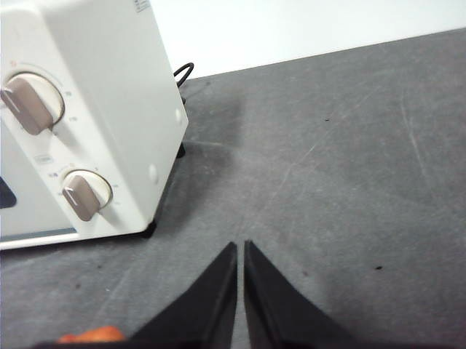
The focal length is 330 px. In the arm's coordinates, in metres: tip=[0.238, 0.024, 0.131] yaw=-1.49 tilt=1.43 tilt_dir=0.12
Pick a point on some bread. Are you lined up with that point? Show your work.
Bread: pixel (93, 335)
Going straight down, the gripper lands: below the picture
Gap right in the picture: about -0.132 m
Gap up in the picture: about 0.052 m
Picture right, in the arm's axes = (cos(yaw), sin(yaw)) = (cos(-1.49), sin(-1.49)) = (0.081, -0.997)
Picture up, in the arm's axes = (-sin(yaw), cos(yaw)) = (0.997, 0.081)
Move = gap right * picture right + gap up * picture up = -0.132 * (0.081, -0.997) + 0.052 * (0.997, 0.081) = (0.041, 0.136) m
New position = tip + move = (0.238, 0.024) + (0.041, 0.136) = (0.279, 0.160) m
Distance to move = sqrt(0.041^2 + 0.136^2) = 0.142 m
Lined up (within 0.02 m)? 0.142 >= 0.02, so no
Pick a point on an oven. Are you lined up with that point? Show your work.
Oven: pixel (88, 117)
Going straight down, the gripper lands: below the picture
Gap right in the picture: about -0.095 m
Gap up in the picture: about 0.118 m
Picture right, in the arm's axes = (cos(yaw), sin(yaw)) = (cos(-1.49), sin(-1.49)) = (0.081, -0.997)
Picture up, in the arm's axes = (-sin(yaw), cos(yaw)) = (0.997, 0.081)
Move = gap right * picture right + gap up * picture up = -0.095 * (0.081, -0.997) + 0.118 * (0.997, 0.081) = (0.110, 0.104) m
New position = tip + move = (0.238, 0.024) + (0.110, 0.104) = (0.348, 0.128) m
Distance to move = sqrt(0.110^2 + 0.104^2) = 0.151 m
Lined up (within 0.02 m)? 0.151 >= 0.02, so no
